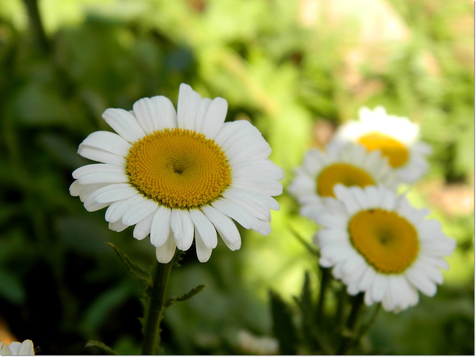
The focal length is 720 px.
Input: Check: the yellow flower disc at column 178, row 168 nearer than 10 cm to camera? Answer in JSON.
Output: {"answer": false}
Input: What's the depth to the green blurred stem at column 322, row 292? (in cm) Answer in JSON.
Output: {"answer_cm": 23.2}
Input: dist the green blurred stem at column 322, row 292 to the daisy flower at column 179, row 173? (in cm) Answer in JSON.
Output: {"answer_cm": 7.3}
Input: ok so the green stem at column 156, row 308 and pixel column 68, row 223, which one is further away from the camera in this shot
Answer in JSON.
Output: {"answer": "pixel column 68, row 223"}
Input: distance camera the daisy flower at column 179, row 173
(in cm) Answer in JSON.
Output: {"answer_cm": 18.6}
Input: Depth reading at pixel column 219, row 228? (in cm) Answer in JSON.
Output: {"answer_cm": 17.1}
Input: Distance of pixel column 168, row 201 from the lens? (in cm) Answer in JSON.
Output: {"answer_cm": 17.6}
